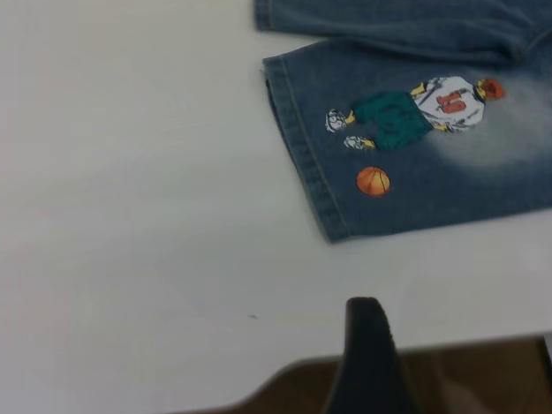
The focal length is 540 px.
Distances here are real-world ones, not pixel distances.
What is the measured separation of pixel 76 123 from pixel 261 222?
18.7 cm

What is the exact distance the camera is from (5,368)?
1.189ft

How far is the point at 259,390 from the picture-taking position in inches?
14.04

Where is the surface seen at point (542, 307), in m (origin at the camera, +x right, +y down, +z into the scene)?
(0.185, 0.070, 0.376)

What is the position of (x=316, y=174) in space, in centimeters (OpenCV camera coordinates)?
(3.2, -2.6, 42.9)

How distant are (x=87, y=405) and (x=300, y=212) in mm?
198

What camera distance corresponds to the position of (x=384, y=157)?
43.7cm

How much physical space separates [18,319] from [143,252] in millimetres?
94

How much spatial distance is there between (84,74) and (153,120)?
0.086 m

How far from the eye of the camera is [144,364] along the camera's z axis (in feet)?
1.193

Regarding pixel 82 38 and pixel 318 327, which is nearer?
pixel 318 327

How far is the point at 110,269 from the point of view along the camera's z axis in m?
0.397

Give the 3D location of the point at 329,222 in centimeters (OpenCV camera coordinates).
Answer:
(4.1, 1.2, 40.8)

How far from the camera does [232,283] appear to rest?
15.30 inches

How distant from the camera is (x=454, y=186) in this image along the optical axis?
424mm

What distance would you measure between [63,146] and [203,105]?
121mm

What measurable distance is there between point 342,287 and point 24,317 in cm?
22.2

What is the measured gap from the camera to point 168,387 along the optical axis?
356mm

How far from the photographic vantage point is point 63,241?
40.9 centimetres
